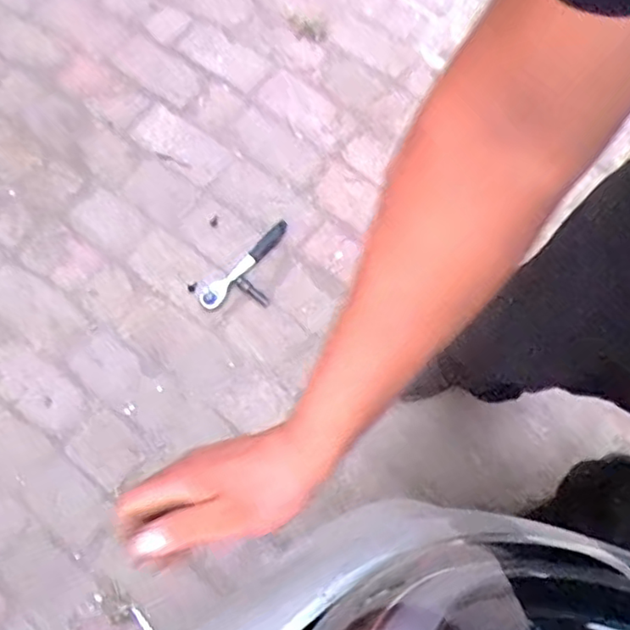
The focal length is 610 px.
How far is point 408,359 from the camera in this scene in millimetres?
397

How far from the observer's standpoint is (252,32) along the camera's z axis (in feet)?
4.842

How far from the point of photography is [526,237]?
1.199ft

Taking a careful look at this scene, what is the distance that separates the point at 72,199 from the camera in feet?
4.123

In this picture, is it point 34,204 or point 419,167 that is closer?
point 419,167

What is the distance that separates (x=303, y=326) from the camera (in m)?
1.243

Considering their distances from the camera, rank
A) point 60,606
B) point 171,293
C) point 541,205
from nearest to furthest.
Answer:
point 541,205
point 60,606
point 171,293

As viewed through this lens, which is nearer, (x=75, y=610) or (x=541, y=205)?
(x=541, y=205)

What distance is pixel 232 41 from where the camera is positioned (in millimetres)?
1476

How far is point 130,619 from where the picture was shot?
3.298 ft

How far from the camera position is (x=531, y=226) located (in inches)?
14.27

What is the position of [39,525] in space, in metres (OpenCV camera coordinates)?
(-0.476, 0.363, 1.051)

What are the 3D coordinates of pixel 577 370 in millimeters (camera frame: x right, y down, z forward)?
(258, 55, 602)

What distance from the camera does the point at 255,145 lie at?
53.94 inches

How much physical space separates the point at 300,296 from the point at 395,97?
0.595 meters

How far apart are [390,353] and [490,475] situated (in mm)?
848

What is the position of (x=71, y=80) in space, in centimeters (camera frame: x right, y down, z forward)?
(-51.4, -49.4, 127.4)

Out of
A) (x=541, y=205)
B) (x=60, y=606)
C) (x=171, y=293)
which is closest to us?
(x=541, y=205)

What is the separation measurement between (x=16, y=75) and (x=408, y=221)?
1.252 metres

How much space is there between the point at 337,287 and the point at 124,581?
0.680m

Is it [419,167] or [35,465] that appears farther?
[35,465]

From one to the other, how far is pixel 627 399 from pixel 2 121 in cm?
136.0

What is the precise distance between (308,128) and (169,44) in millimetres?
473
